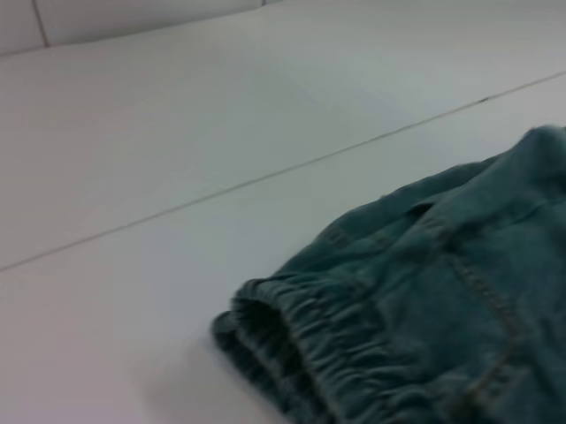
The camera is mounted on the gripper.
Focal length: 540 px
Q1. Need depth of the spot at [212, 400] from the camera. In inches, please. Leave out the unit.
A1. 10.3

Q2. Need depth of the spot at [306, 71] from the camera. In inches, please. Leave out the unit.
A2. 26.5

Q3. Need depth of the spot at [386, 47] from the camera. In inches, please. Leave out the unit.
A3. 28.9

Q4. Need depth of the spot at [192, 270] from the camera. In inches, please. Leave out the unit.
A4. 13.7

